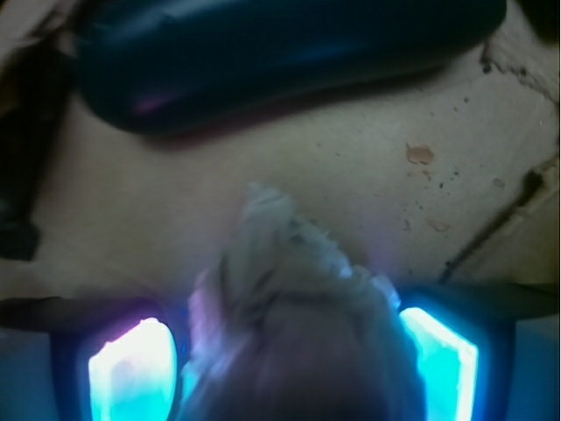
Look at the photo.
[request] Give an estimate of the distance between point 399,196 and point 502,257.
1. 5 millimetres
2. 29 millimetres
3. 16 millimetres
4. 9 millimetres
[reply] 2. 29 millimetres
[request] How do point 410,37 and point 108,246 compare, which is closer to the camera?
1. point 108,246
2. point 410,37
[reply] 2. point 410,37
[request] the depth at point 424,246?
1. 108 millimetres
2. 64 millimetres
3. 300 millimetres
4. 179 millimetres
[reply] 2. 64 millimetres
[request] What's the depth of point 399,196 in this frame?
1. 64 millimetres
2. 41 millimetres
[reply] 1. 64 millimetres
